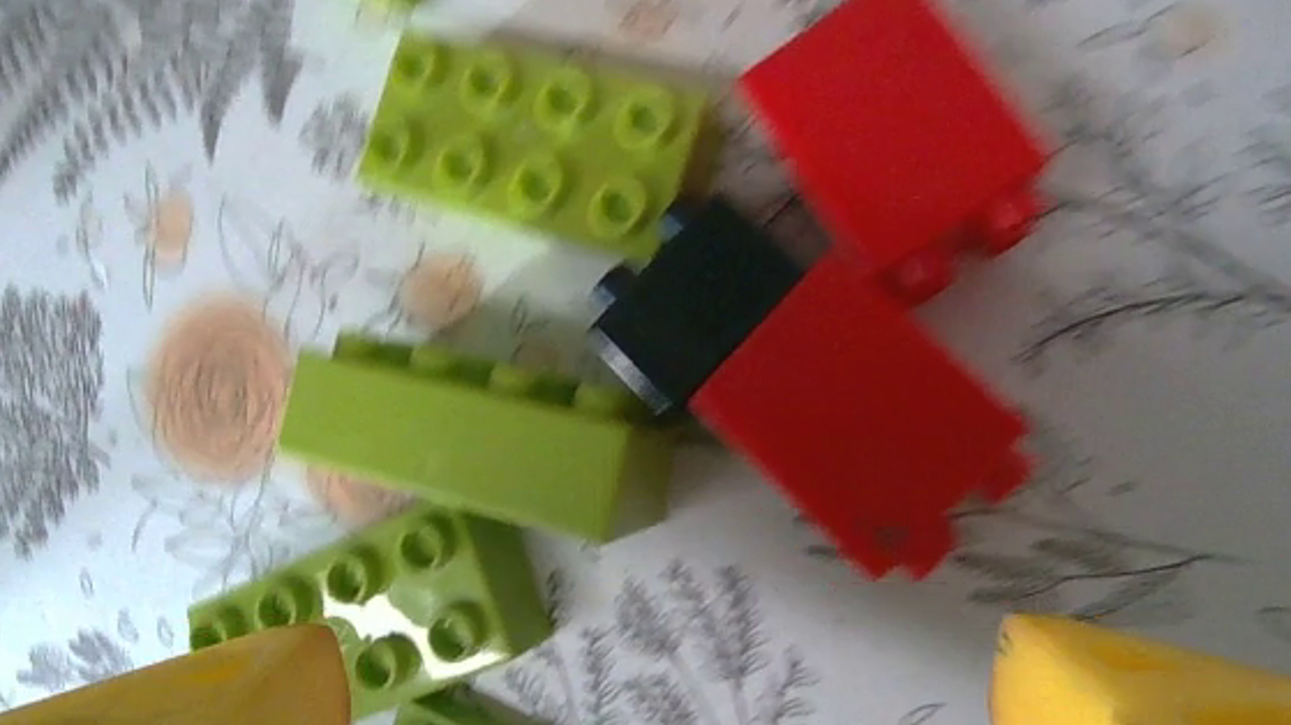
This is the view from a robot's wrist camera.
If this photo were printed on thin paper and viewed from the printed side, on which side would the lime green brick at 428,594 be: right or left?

left

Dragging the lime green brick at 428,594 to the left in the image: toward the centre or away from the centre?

away from the centre

